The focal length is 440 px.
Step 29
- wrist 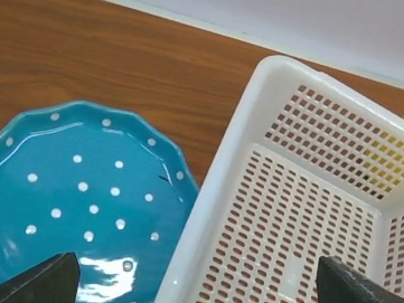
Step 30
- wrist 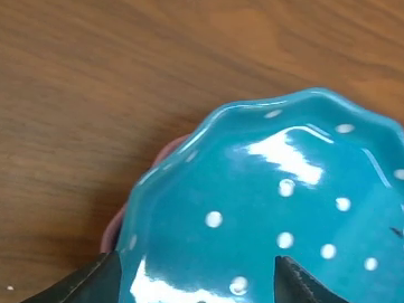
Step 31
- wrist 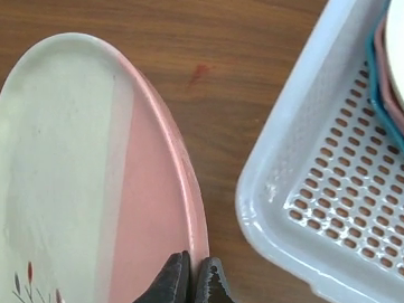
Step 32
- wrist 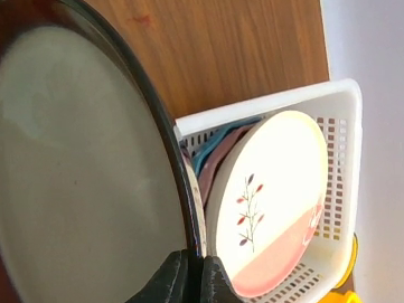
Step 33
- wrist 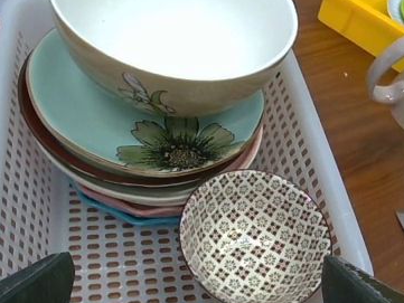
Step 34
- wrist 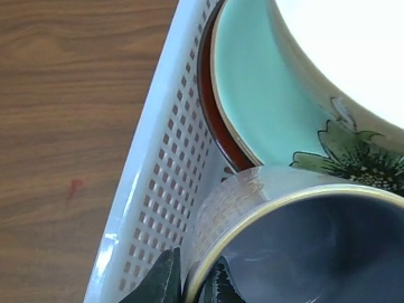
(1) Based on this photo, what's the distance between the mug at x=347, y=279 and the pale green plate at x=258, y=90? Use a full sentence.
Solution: The estimated distance from the pale green plate at x=258, y=90 to the mug at x=347, y=279 is 130 mm.
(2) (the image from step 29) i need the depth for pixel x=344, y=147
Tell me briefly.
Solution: The camera is separated from pixel x=344, y=147 by 484 mm.
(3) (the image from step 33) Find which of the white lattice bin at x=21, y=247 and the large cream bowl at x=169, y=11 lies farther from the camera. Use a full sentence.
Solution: Given the white lattice bin at x=21, y=247 and the large cream bowl at x=169, y=11, the farther one from the lens is the large cream bowl.
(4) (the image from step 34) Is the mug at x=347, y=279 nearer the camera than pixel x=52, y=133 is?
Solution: Yes.
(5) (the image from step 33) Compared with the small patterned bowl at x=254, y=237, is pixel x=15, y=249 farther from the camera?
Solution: No.
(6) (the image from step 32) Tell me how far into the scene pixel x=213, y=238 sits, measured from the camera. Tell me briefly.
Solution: The camera sees pixel x=213, y=238 at a depth of 409 mm.
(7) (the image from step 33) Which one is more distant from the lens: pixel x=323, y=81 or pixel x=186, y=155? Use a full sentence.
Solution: Out of pixel x=323, y=81 and pixel x=186, y=155, the one further from the camera is pixel x=323, y=81.
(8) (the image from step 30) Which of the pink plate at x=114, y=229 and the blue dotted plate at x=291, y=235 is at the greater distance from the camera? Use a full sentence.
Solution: Given the pink plate at x=114, y=229 and the blue dotted plate at x=291, y=235, the farther one from the lens is the blue dotted plate.
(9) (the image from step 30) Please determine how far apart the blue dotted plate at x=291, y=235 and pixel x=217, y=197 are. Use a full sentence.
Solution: Going straight from the blue dotted plate at x=291, y=235 to pixel x=217, y=197 covers 47 mm.
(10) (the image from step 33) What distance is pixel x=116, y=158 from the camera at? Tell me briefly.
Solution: Looking through the camera, pixel x=116, y=158 is about 327 mm away.
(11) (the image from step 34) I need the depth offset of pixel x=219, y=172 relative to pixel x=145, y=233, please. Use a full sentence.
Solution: The depth of pixel x=219, y=172 minus the depth of pixel x=145, y=233 comes out to 92 mm.
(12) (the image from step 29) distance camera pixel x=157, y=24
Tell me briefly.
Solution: Looking through the camera, pixel x=157, y=24 is about 565 mm away.
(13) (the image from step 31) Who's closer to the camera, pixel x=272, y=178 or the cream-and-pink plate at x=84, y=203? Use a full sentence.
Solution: Of pixel x=272, y=178 and the cream-and-pink plate at x=84, y=203, the shallower in depth is the cream-and-pink plate at x=84, y=203.
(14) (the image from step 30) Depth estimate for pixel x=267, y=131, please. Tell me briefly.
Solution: The distance between the lens and pixel x=267, y=131 is 212 mm.
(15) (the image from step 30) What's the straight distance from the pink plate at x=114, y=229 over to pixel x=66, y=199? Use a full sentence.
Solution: The real-world distance between the pink plate at x=114, y=229 and pixel x=66, y=199 is approximately 43 mm.
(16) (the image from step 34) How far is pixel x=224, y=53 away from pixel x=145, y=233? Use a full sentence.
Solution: The real-world distance between pixel x=224, y=53 and pixel x=145, y=233 is approximately 121 mm.
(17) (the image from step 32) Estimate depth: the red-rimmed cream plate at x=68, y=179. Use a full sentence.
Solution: The z-distance from the camera to the red-rimmed cream plate at x=68, y=179 is 204 mm.
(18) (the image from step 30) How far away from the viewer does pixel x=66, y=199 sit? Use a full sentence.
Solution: From where the picture was taken, pixel x=66, y=199 is about 218 mm away.
